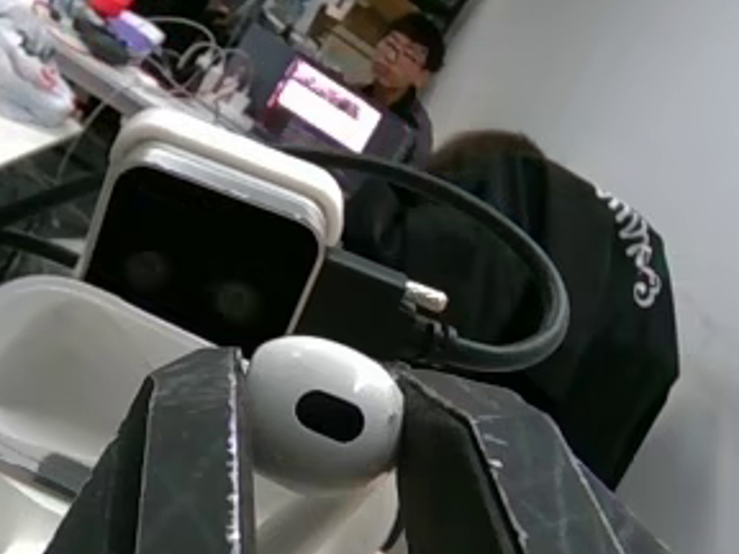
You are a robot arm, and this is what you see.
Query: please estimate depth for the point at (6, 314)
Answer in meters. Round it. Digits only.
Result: 0.16
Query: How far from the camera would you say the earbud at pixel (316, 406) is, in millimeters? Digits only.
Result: 98
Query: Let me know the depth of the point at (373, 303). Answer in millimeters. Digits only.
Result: 208
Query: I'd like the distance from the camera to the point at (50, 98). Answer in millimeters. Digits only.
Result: 1708
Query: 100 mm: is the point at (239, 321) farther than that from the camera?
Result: Yes.
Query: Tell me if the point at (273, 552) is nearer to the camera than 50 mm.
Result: No.
